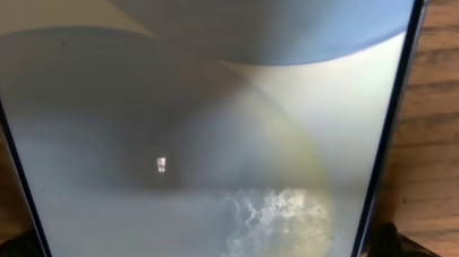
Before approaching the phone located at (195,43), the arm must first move 3 millimetres left and 56 millimetres up.
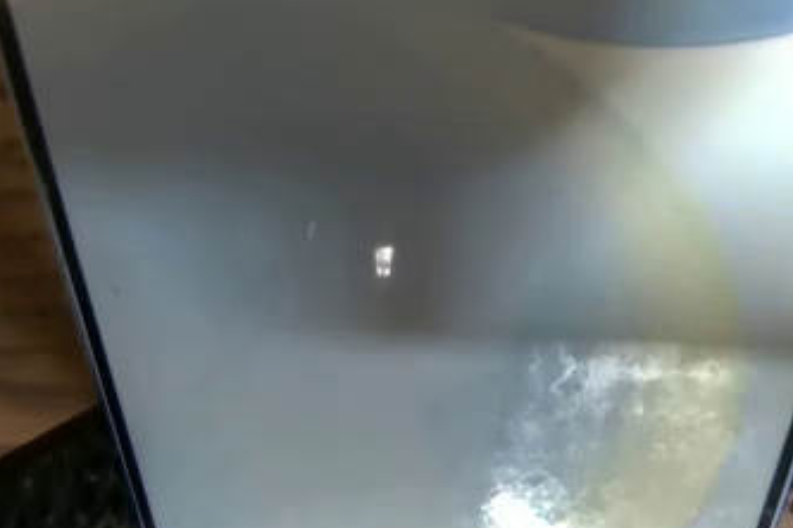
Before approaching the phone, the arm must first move 1 millimetre left and 56 millimetres up.
